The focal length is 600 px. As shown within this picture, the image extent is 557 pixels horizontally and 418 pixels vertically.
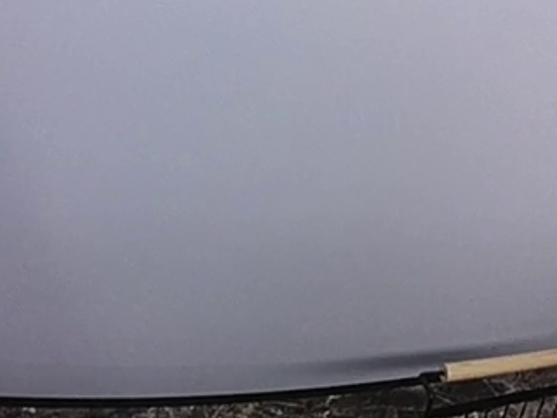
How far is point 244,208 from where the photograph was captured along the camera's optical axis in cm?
65.8

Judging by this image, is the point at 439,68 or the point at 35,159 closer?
the point at 35,159

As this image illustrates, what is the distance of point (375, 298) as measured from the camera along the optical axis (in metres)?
0.765

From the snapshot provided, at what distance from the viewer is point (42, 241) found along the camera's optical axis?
61.3 centimetres

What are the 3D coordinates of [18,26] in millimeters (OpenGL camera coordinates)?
(-249, 167, -511)

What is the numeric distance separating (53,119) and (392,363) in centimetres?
56.2

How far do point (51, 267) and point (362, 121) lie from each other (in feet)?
1.251

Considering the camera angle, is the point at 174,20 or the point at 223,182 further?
the point at 223,182

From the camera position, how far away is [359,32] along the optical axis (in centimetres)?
59.8

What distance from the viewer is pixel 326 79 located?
0.613 metres

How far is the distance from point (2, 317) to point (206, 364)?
0.259 meters

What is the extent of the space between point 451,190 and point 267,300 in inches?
10.40

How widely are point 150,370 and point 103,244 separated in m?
0.188

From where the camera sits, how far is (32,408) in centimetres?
66.0

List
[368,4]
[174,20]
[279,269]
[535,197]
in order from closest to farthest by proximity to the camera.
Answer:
1. [174,20]
2. [368,4]
3. [279,269]
4. [535,197]

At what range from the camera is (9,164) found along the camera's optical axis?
1.863 feet

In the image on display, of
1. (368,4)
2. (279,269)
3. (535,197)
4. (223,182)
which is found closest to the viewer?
(368,4)

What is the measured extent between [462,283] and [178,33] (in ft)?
1.658

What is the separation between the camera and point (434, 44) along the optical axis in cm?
62.5

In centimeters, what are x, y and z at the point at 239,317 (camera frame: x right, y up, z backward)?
(-4.8, -13.3, -72.3)

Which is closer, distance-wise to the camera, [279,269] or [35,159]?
[35,159]

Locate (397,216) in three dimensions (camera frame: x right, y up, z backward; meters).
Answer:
(0.144, -0.010, -0.715)

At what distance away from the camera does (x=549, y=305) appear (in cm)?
87.5
